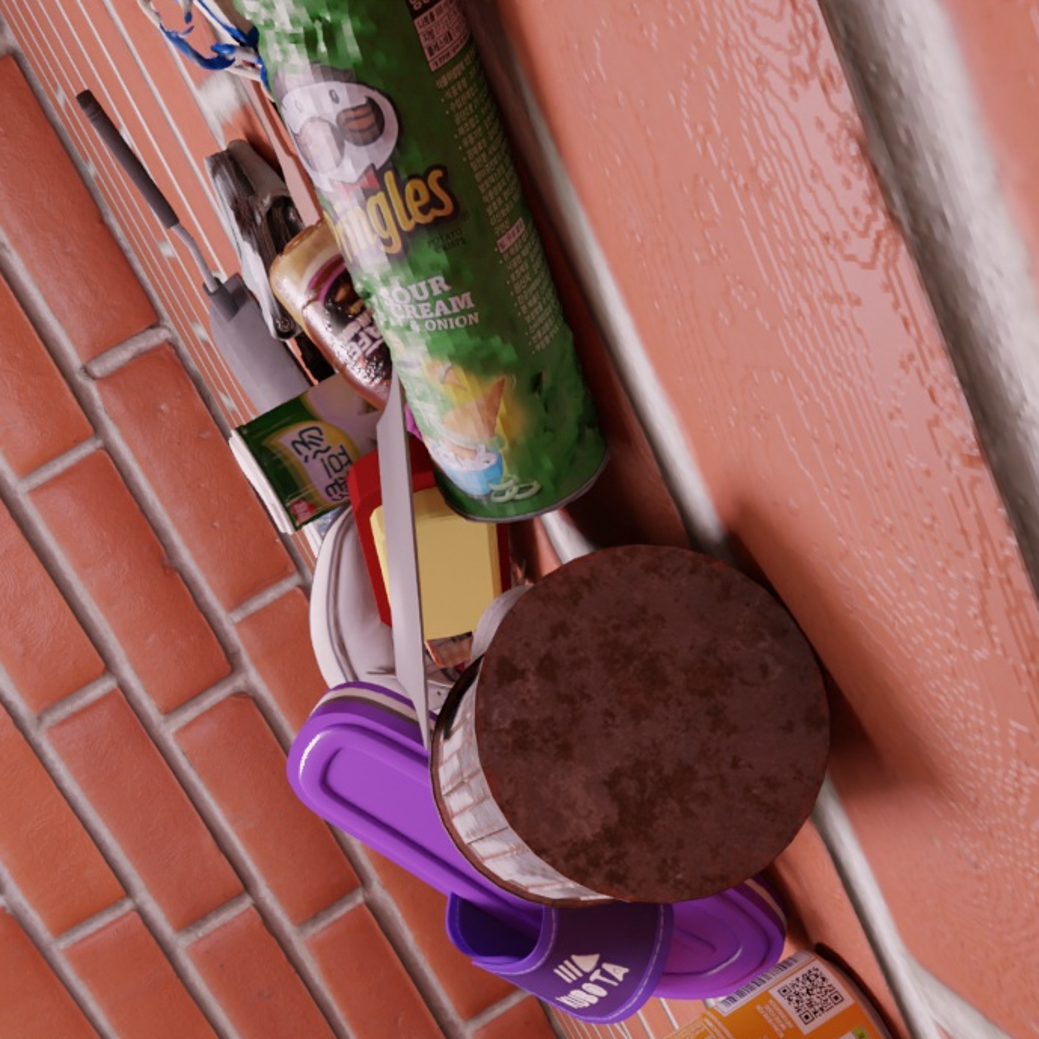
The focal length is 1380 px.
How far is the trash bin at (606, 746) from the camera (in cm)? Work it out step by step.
Edge pixels: (432, 729), (831, 729)
True size parallel to the image plane ≈ 16.3 cm
Apparent size = 831 − 432 = 399 px
Depth = focal length × true size / apparent size = 1380 × 16.3 / 399 = 56.4 cm
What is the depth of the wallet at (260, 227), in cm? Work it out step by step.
Edge pixels: (232, 140), (300, 332)
True size parallel to the image plane ≈ 13.5 cm
Apparent size = √((300 − 232)² + (332 − 140)²) = 204 px
Depth = focal length × true size / apparent size = 1380 × 13.5 / 204 = 91.3 cm
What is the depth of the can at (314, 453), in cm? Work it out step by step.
Edge pixels: (251, 484), (380, 413)
True size parallel to the image plane ≈ 8.3 cm
Apparent size = √((380 − 251)² + (484 − 413)²) = 147 px
Depth = focal length × true size / apparent size = 1380 × 8.3 / 147 = 77.9 cm
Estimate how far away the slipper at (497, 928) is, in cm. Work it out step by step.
Edge pixels: (295, 736), (755, 978)
True size parallel to the image plane ≈ 25.9 cm
Apparent size = √((755 − 295)² + (978 − 736)²) = 520 px
Depth = focal length × true size / apparent size = 1380 × 25.9 / 520 = 68.7 cm
